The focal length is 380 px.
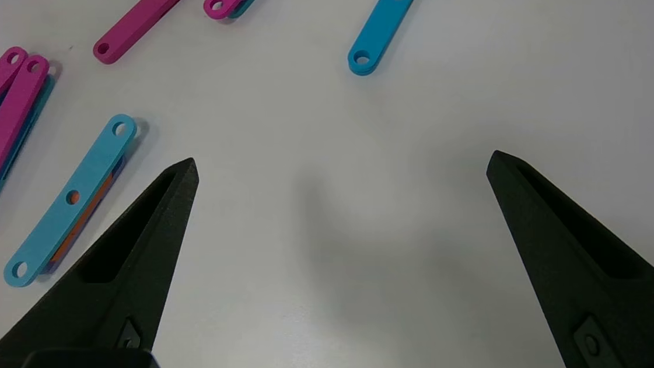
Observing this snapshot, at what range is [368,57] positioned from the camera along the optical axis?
230mm

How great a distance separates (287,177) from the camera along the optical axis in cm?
22.1

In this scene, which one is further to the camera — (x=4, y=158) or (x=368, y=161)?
(x=4, y=158)

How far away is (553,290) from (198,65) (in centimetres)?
23.5

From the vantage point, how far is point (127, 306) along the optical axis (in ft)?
0.257

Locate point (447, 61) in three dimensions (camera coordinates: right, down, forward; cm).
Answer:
(7.1, -7.3, 22.8)

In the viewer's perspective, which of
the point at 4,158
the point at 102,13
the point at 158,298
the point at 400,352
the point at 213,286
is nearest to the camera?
the point at 158,298

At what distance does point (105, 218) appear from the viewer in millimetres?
229

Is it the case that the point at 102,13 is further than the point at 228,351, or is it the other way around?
the point at 102,13

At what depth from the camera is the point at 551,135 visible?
0.209 meters

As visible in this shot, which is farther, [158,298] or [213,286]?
[213,286]

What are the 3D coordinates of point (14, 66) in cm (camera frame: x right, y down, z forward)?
(-21.9, -8.3, 25.6)

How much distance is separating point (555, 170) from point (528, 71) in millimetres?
60

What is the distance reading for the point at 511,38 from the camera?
22.7 centimetres

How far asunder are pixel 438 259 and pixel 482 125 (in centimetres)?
7.9

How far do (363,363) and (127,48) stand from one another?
254mm

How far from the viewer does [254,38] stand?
250mm

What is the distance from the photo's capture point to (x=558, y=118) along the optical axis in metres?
0.211

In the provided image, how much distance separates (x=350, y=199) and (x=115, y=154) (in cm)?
14.6

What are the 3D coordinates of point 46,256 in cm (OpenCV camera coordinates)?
(-16.3, 4.2, 21.4)

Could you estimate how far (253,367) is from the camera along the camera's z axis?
0.637 feet

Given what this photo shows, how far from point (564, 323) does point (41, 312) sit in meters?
0.111

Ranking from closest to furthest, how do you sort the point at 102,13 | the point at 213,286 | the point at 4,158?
the point at 213,286
the point at 4,158
the point at 102,13
